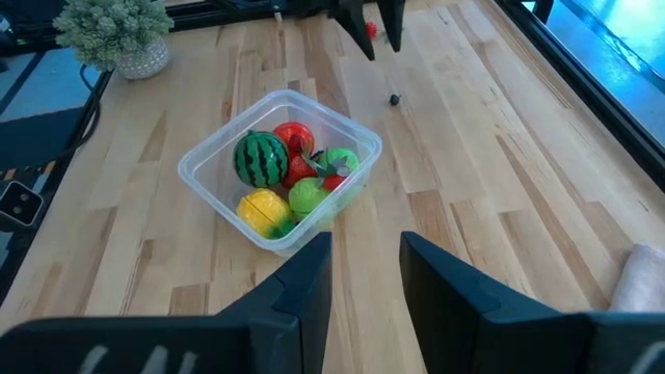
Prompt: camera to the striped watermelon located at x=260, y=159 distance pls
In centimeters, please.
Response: 36.8 centimeters.

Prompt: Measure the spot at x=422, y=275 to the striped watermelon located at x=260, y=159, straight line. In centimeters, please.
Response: 30.7 centimeters.

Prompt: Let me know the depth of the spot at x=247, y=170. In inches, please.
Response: 14.6 inches.

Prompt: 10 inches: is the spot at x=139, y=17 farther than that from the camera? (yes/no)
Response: Yes.

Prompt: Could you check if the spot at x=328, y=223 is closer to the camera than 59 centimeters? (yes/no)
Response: Yes.

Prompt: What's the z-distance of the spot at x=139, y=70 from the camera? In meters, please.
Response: 0.582 meters.

